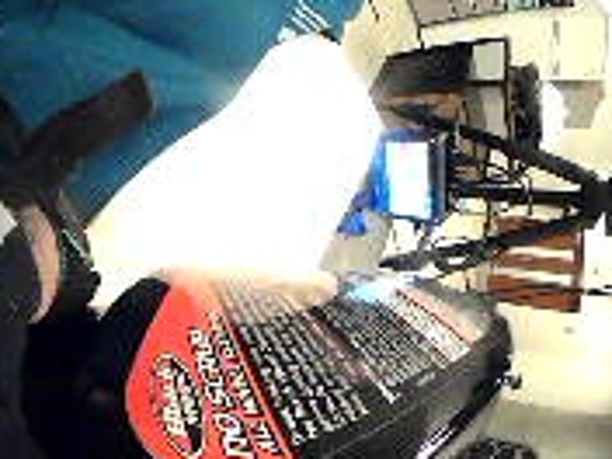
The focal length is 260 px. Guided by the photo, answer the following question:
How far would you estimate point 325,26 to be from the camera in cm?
18.4

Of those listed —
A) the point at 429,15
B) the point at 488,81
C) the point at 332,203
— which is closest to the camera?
the point at 332,203

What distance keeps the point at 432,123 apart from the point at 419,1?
1.812 metres

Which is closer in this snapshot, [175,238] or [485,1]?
[175,238]

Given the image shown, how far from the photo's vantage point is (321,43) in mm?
256

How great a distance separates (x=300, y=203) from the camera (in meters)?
0.277

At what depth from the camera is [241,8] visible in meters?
0.142

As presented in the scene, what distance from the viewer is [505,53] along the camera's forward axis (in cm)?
74.3

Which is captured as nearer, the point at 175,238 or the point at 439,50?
the point at 175,238

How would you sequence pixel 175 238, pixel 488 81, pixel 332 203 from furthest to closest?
pixel 488 81
pixel 332 203
pixel 175 238

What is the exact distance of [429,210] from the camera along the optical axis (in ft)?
1.089

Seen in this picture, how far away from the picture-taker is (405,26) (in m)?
1.294

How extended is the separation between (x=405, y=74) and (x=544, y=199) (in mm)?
1107

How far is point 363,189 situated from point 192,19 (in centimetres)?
27.8

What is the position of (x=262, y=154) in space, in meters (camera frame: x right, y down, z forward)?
(-0.041, -0.067, 0.237)

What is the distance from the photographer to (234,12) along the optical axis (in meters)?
0.141

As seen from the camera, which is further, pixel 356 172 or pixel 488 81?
pixel 488 81

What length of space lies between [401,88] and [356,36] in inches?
13.77

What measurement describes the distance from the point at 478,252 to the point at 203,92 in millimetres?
376

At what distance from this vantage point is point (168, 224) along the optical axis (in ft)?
0.628

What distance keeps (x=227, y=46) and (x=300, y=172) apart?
0.466 feet

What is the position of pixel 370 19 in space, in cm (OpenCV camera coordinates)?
(28.2, -111.0, 108.9)

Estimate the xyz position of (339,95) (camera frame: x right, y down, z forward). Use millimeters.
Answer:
(34, -162, 291)
